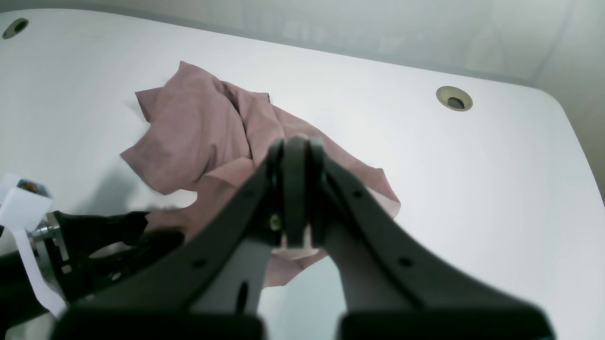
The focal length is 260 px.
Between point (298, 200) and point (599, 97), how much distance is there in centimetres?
85.5

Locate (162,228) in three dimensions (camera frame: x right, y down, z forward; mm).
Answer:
(-163, 67, 299)

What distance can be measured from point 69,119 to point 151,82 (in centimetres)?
13.0

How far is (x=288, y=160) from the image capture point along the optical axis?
9.5 cm

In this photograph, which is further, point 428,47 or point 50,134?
point 428,47

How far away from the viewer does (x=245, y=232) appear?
6.9cm

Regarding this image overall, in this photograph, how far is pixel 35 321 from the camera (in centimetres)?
25.3

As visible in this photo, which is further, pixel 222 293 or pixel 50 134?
pixel 50 134

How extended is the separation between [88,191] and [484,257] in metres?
0.518

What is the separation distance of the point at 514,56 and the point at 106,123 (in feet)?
2.573

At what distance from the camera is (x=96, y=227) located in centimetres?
25.3

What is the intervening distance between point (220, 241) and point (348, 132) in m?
0.380

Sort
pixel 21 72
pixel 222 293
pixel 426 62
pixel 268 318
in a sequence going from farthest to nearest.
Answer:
1. pixel 426 62
2. pixel 21 72
3. pixel 268 318
4. pixel 222 293

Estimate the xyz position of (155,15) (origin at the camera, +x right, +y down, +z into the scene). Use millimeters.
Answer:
(-345, -360, 598)

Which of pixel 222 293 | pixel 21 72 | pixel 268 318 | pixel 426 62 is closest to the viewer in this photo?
pixel 222 293

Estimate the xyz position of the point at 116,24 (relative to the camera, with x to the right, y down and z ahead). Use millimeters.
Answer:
(-379, -295, 518)

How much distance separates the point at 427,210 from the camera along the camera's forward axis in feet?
1.190

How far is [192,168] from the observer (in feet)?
1.086

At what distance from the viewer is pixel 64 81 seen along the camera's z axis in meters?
0.423

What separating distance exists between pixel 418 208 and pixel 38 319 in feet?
1.478

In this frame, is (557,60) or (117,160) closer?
(117,160)

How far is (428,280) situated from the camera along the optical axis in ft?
0.172

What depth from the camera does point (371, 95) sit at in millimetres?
479
